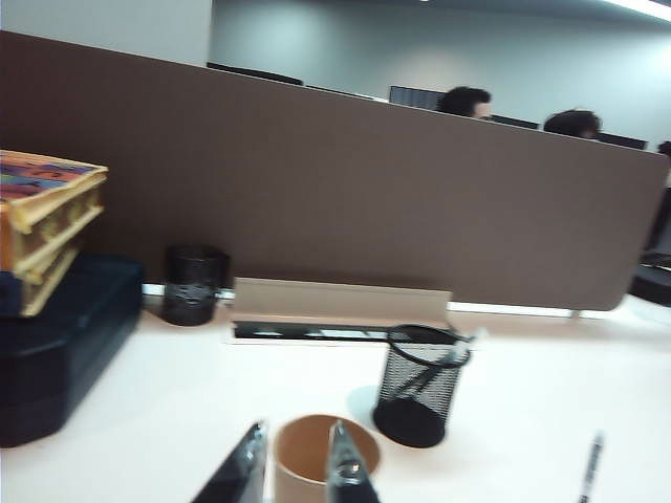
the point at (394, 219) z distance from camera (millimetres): 790
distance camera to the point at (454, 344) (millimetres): 528
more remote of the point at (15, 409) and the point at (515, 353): point at (515, 353)
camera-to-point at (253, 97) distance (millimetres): 677
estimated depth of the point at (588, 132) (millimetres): 2245
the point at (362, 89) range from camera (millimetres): 4513
